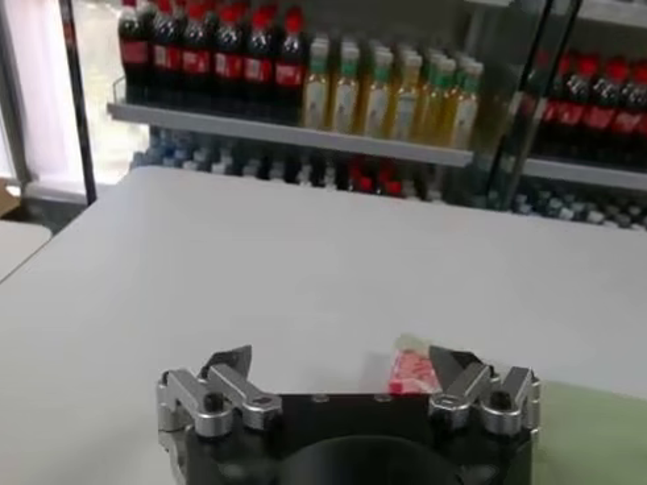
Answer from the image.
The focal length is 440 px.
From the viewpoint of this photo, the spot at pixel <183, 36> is 971 millimetres away.
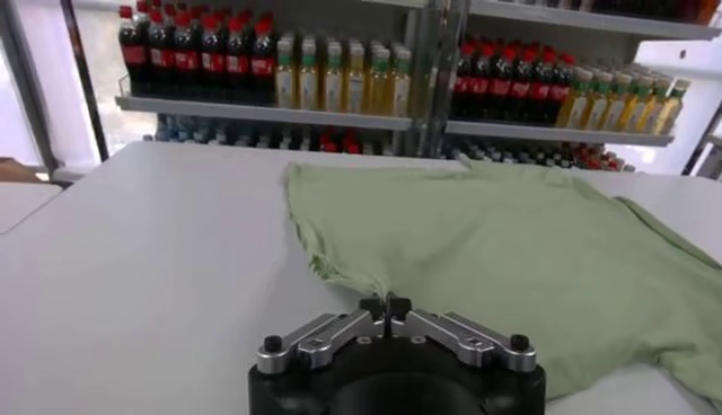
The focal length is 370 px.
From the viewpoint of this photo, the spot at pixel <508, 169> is 707 millimetres away.
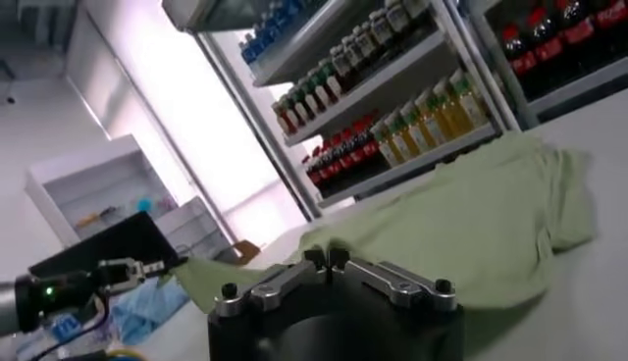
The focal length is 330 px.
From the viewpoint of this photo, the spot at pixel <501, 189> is 422 millimetres away.
